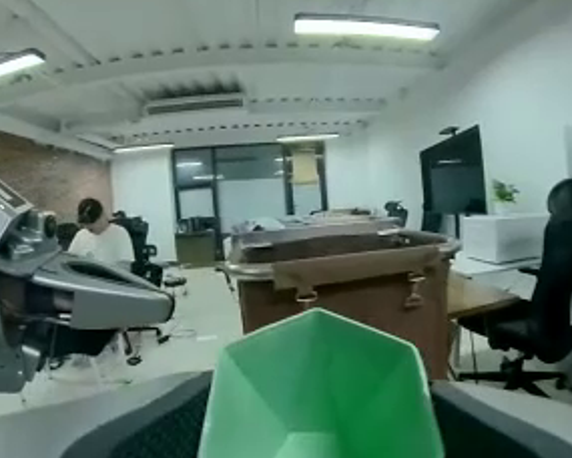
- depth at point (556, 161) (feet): 5.6
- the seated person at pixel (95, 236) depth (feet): 7.6
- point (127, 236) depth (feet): 8.1
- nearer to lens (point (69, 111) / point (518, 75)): point (518, 75)
